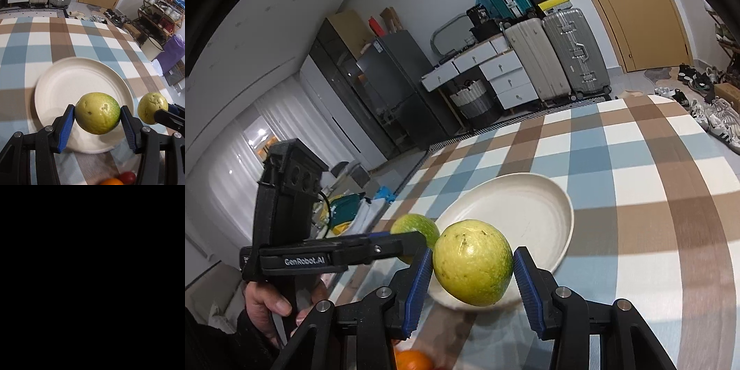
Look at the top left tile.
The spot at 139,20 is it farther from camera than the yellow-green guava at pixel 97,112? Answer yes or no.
Yes.
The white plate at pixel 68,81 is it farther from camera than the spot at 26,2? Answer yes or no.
No.
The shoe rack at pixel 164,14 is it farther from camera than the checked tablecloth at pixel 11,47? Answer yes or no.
Yes.
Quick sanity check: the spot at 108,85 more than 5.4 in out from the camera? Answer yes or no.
Yes.
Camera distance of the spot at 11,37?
Somewhere near 0.234 m.
